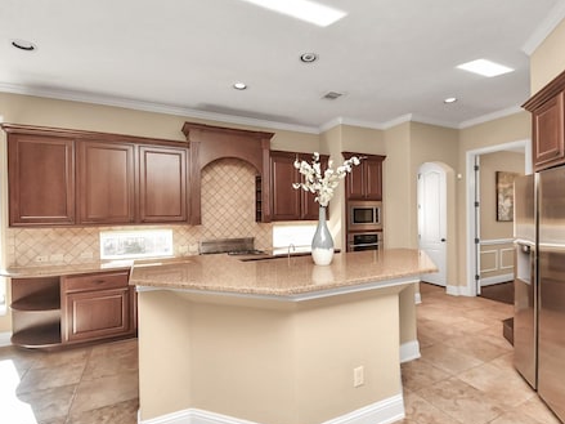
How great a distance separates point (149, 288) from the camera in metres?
2.01

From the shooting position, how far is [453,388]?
2.49m

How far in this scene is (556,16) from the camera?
2260 millimetres

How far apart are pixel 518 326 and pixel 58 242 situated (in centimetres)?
485

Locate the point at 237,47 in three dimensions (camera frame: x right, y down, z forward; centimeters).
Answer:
(-39, -146, 285)

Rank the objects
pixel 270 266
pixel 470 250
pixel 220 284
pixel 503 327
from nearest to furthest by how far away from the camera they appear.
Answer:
pixel 220 284
pixel 270 266
pixel 503 327
pixel 470 250

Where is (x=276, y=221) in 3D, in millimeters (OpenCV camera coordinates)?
(-76, 133, 4730)

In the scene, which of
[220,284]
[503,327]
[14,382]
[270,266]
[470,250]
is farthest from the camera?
[470,250]

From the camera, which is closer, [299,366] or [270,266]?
[299,366]

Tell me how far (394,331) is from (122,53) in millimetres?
3259

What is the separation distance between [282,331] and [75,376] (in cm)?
227

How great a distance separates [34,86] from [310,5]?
130 inches

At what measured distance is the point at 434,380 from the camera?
8.56 ft

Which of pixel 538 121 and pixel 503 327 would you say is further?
pixel 503 327

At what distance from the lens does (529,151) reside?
4.29 m

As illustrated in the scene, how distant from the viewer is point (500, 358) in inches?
116

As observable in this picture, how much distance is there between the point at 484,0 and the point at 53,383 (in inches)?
179

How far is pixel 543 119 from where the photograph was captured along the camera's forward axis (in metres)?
2.39

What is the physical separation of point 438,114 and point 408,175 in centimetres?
102

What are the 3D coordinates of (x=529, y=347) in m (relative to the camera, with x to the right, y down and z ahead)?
(1.95, 1.06, 2.42)

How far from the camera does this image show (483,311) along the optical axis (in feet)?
14.2

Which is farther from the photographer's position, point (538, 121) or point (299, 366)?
point (538, 121)

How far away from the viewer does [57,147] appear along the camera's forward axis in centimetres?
365
